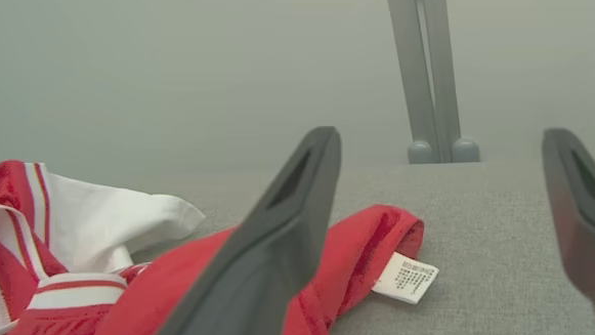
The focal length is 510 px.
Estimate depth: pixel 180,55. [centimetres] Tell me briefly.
From the viewpoint of this photo, pixel 180,55 is 83.1cm away.

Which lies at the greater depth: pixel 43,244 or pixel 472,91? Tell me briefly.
Of the two, pixel 43,244 and pixel 472,91, the farther is pixel 472,91.

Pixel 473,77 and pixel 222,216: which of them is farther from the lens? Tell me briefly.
Of pixel 473,77 and pixel 222,216, the one with the larger depth is pixel 473,77.

